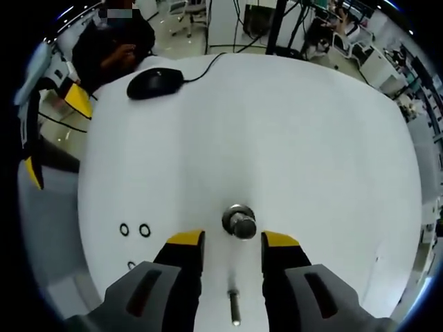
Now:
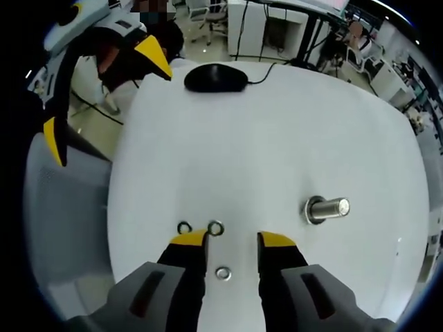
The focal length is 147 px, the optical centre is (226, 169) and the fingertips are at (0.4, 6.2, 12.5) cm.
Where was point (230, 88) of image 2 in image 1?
[165, 91]
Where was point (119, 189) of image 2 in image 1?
[85, 199]
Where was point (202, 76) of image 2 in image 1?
[140, 84]
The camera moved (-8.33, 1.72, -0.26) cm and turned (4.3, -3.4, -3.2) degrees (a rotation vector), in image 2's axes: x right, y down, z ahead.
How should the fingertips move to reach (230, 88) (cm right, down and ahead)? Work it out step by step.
In image 1: (165, 91)
Lens distortion: too large to triangulate
Estimated depth ≈ 21.4 cm
Right of the camera ≈ 0.6 cm
Down from the camera ≈ -13.0 cm
From the fingertips = (right, down, depth) − fingertips = (0.6, -13.0, 21.4) − (0.4, 6.2, 12.5) = (0.2, -19.2, 8.9) cm
Would closing now pinch that exact spot? no
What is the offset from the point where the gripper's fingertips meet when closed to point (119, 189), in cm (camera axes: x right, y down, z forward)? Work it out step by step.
In image 1: (85, 199)
Lens distortion: too large to triangulate
Estimated depth ≈ 17.3 cm
Right of the camera ≈ -15.7 cm
Down from the camera ≈ 3.0 cm
From the fingertips = (right, down, depth) − fingertips = (-15.7, 3.0, 17.3) − (0.4, 6.2, 12.5) = (-16.1, -3.2, 4.8) cm
Would closing now pinch that exact spot? no
